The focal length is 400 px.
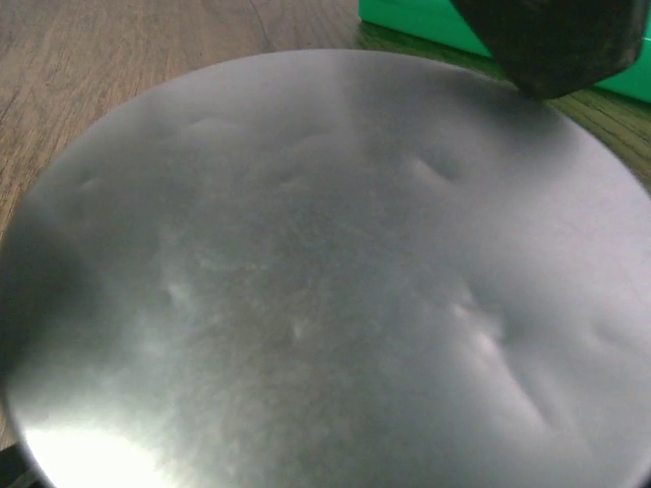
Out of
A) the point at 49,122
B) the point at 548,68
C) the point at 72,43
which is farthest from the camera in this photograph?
the point at 72,43

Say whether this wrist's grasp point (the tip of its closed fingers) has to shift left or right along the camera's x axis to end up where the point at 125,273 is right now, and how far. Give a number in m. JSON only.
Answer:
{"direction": "left", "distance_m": 0.027}

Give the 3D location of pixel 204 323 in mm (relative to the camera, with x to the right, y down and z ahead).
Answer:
(-14, 9, 45)

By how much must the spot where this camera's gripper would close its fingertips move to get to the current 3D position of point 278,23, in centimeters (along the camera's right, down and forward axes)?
(-3.1, -17.9, 16.4)

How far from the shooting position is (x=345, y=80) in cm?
6.8

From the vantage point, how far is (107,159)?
0.060m

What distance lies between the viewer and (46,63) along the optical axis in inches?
8.87

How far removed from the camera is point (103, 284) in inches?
1.94

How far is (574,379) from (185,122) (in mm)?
63

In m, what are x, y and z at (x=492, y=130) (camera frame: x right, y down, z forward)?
(0.026, -0.018, 0.061)

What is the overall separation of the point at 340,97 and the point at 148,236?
0.037 m

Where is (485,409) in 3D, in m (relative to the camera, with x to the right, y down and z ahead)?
(0.016, 0.016, 0.039)

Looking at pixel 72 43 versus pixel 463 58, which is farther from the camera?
pixel 72 43

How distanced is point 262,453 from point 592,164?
57mm

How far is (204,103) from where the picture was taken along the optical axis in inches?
2.58

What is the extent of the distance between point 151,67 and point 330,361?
0.231 metres

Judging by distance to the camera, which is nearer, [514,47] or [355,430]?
[355,430]

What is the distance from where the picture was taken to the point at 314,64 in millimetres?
70

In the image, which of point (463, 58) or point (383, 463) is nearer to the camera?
point (383, 463)

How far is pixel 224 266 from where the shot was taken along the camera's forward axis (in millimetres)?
49

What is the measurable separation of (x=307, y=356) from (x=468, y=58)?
0.755 ft

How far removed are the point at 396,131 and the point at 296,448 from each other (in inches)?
1.80

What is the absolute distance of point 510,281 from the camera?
0.046 m

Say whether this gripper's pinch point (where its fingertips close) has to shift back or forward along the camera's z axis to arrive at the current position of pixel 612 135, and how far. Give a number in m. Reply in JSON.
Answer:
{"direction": "forward", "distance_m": 0.078}

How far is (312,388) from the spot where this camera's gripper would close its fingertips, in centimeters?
5.8

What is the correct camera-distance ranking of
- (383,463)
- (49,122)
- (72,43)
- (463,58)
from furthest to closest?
(72,43), (463,58), (49,122), (383,463)

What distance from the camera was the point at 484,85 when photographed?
6.8cm
